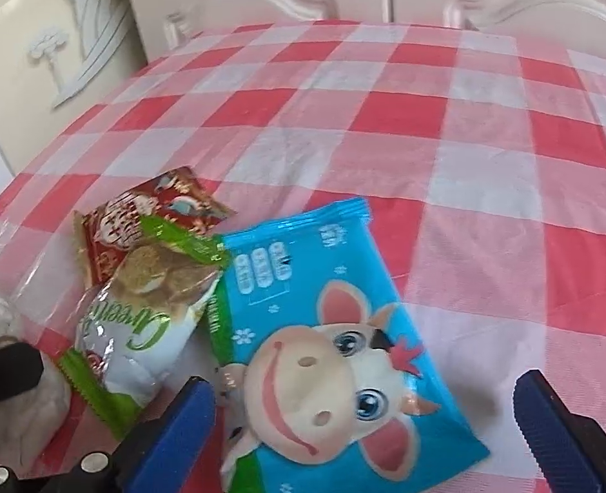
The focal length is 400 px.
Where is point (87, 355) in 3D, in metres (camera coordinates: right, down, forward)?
(-0.083, 0.039, 0.129)

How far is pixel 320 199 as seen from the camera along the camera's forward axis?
190 millimetres

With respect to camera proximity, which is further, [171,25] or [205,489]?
[171,25]

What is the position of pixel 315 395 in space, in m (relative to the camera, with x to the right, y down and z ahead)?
(0.003, 0.042, 0.105)

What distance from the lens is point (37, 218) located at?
0.244 metres

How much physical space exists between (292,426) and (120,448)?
0.048 m

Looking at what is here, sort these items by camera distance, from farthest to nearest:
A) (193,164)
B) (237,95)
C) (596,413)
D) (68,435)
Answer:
1. (237,95)
2. (193,164)
3. (68,435)
4. (596,413)

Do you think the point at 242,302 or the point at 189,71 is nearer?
the point at 242,302

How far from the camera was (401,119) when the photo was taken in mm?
230

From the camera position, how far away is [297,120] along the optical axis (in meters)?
0.248

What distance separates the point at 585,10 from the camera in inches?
10.59

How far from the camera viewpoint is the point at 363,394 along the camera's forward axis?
10.3 centimetres

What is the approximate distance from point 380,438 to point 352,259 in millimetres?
63

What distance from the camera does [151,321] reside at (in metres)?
0.129

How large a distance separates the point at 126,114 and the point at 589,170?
14.30 inches

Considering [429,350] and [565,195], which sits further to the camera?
[565,195]

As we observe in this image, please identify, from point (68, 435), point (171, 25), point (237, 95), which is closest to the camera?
point (68, 435)

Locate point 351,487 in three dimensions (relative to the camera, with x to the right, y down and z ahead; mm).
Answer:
(11, 64, 90)

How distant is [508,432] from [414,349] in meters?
0.043

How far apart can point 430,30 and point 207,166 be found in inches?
11.08

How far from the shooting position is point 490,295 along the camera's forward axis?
0.136 meters

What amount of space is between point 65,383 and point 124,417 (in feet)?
0.140

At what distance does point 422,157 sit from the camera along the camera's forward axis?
199 mm
